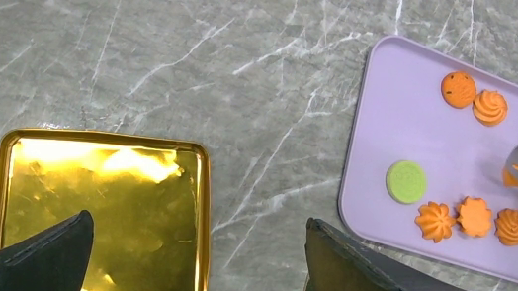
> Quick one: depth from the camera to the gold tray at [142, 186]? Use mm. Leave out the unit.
343
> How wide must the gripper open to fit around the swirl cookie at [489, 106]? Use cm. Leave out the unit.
4.0
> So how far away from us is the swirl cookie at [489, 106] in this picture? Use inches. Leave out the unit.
16.9
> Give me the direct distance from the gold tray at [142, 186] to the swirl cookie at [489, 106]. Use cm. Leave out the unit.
39.1
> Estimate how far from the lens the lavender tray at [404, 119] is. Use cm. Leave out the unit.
41.5
